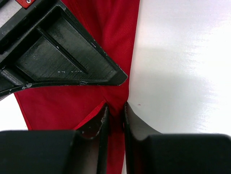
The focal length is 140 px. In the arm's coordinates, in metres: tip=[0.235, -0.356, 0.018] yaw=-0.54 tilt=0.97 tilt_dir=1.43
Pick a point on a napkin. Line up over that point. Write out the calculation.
Napkin: pixel (53, 104)
Where the gripper would land: (116, 105)
Gap right in the picture ≈ -0.108 m
Gap up in the picture ≈ -0.007 m
Picture right, in the arm's axes = (cos(yaw), sin(yaw)) = (cos(-0.54), sin(-0.54)) = (0.858, -0.514)
Picture up, in the arm's axes = (-sin(yaw), cos(yaw)) = (0.514, 0.858)
Move = gap right × picture right + gap up × picture up = -0.108 × (0.858, -0.514) + (-0.007) × (0.514, 0.858) = (-0.096, 0.050) m
New position = tip + move = (0.235, -0.356) + (-0.096, 0.050) = (0.139, -0.306) m
Length of the move = √((-0.096)² + 0.050²) = 0.108 m
Lined up already (within 0.02 m)? 0.108 ≥ 0.02, so no
